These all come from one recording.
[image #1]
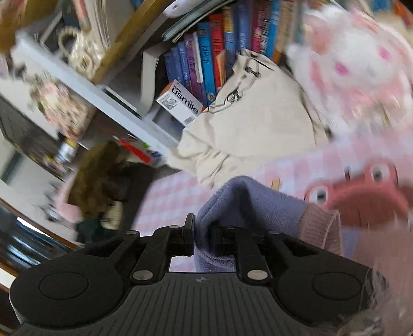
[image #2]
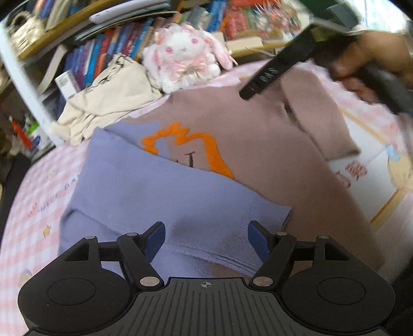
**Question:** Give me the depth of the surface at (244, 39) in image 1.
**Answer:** The z-distance from the camera to the surface at (244, 39) in image 1 is 11 inches.

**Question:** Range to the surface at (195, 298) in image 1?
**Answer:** By my estimate, the surface at (195, 298) in image 1 is 2 inches from the camera.

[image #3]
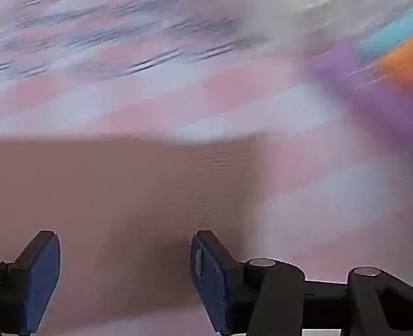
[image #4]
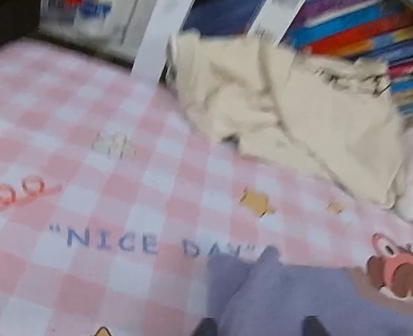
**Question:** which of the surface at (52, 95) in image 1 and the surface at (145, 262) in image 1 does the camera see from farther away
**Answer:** Between the surface at (52, 95) in image 1 and the surface at (145, 262) in image 1, the object deeper in the scene is the surface at (52, 95) in image 1.

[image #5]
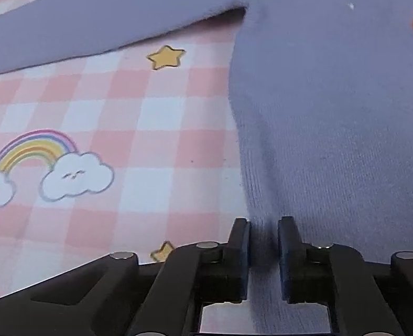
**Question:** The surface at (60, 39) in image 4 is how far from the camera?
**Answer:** The camera sees the surface at (60, 39) in image 4 at a depth of 18 inches.

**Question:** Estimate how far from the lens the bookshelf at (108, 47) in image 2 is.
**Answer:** Measured from the camera, the bookshelf at (108, 47) in image 2 is 16 inches away.

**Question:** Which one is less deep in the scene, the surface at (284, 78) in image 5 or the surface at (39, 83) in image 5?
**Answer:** Looking at the surface at (284, 78) in image 5 and the surface at (39, 83) in image 5, the camera sits closer to the surface at (284, 78) in image 5.

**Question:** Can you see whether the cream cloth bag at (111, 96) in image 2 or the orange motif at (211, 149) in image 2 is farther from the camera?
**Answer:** Of the two, the cream cloth bag at (111, 96) in image 2 and the orange motif at (211, 149) in image 2, the farther is the cream cloth bag.

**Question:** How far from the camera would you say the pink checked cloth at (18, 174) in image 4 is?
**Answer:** The photo places the pink checked cloth at (18, 174) in image 4 at a depth of 10 inches.

